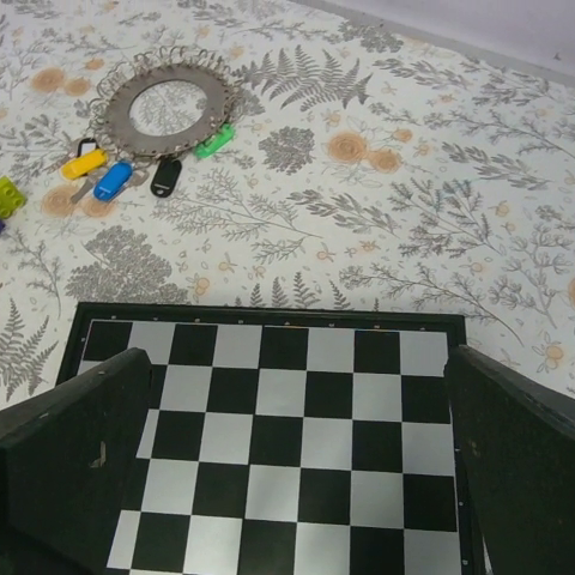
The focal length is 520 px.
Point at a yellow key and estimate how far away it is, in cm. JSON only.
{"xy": [82, 164], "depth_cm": 52.1}
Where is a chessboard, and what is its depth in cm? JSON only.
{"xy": [297, 476], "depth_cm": 36.0}
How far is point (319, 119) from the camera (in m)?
0.541
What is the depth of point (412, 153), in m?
0.512
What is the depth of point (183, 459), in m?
0.370
